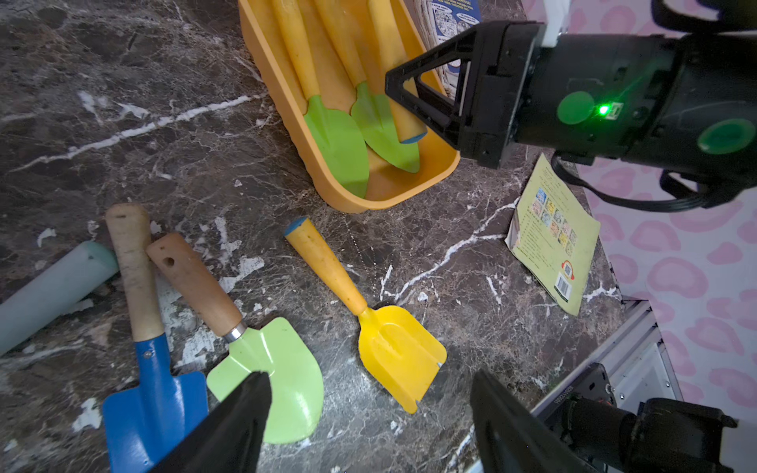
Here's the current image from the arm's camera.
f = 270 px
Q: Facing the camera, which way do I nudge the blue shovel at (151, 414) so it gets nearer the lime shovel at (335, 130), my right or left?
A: left
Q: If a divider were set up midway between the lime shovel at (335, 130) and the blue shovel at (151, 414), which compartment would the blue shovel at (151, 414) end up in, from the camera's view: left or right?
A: left
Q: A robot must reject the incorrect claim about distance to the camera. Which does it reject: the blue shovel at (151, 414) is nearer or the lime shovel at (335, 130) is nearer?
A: the lime shovel is nearer
